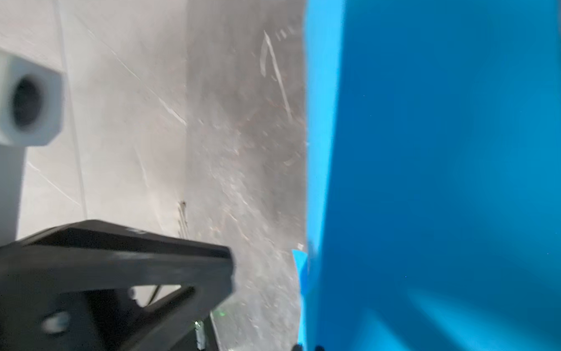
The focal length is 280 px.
Question: How far off is the spot at pixel <10, 190> from whoever took this picture?
Answer: about 13.2 centimetres

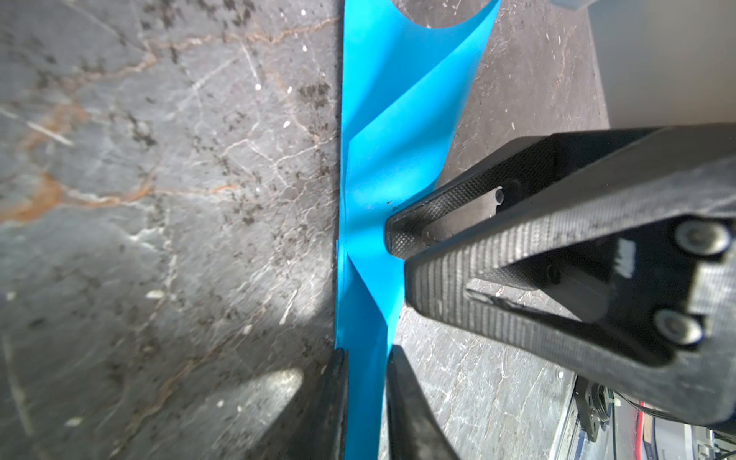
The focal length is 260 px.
Question: How far off is the spot at pixel <132, 239> from whoever took this picture?
Answer: about 6.3 centimetres

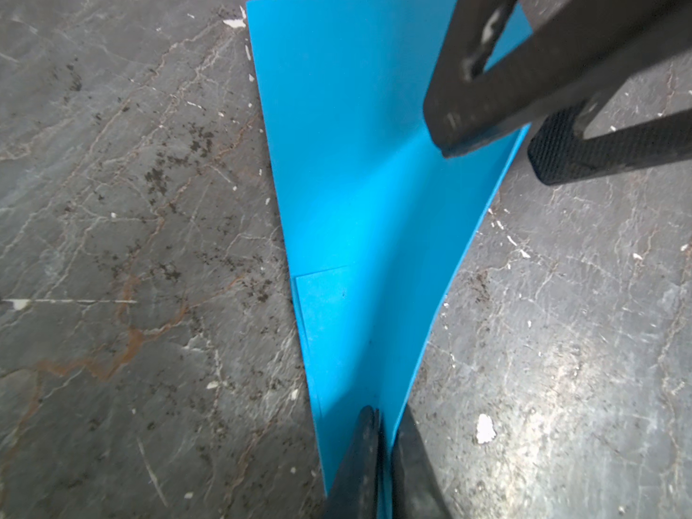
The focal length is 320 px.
Question: How far off is the spot at pixel <282, 241> from whoever took this picture?
Answer: about 11.7 centimetres

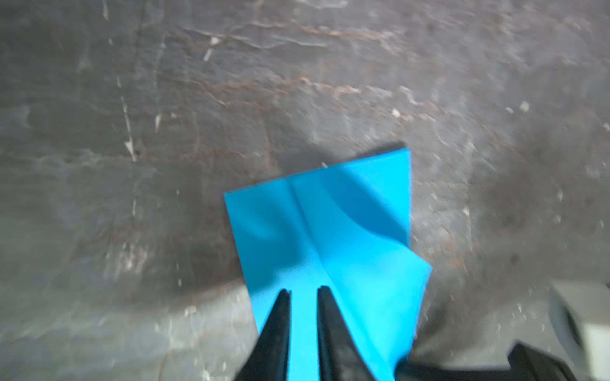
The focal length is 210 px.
Question: How far off is the spot at pixel <392, 206> from whoever took this picture?
Answer: about 12.3 centimetres

